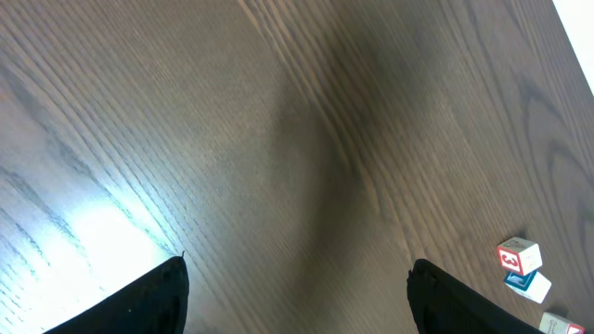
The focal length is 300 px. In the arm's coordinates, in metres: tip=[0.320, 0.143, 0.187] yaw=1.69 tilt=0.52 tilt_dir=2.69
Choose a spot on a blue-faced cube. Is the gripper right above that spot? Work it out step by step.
Blue-faced cube: pixel (528, 284)
Spot straight below the gripper: (236, 197)
Error right in the image: about 0.337 m
Error up in the image: about -0.109 m
Image right, in the arm's axes = (cos(yaw), sin(yaw)) = (cos(1.69), sin(1.69)) = (-0.119, 0.993)
Image up, in the arm's axes = (-sin(yaw), cos(yaw)) = (-0.993, -0.119)
Move = error right * image right + error up * image up = 0.337 * (-0.119, 0.993) + (-0.109) * (-0.993, -0.119) = (0.068, 0.348) m
New position = tip + move = (0.320, 0.143) + (0.068, 0.348) = (0.388, 0.491) m
Distance to move = sqrt(0.068^2 + 0.348^2) = 0.355 m
Lined up (within 0.02 m)? 0.355 >= 0.02, so no
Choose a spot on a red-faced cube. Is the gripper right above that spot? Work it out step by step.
Red-faced cube: pixel (518, 257)
Spot straight below the gripper: (236, 197)
Error right in the image: about 0.322 m
Error up in the image: about -0.076 m
Image right, in the arm's axes = (cos(yaw), sin(yaw)) = (cos(1.69), sin(1.69)) = (-0.119, 0.993)
Image up, in the arm's axes = (-sin(yaw), cos(yaw)) = (-0.993, -0.119)
Move = error right * image right + error up * image up = 0.322 * (-0.119, 0.993) + (-0.076) * (-0.993, -0.119) = (0.037, 0.329) m
New position = tip + move = (0.320, 0.143) + (0.037, 0.329) = (0.357, 0.472) m
Distance to move = sqrt(0.037^2 + 0.329^2) = 0.331 m
Lined up (within 0.02 m)? 0.331 >= 0.02, so no
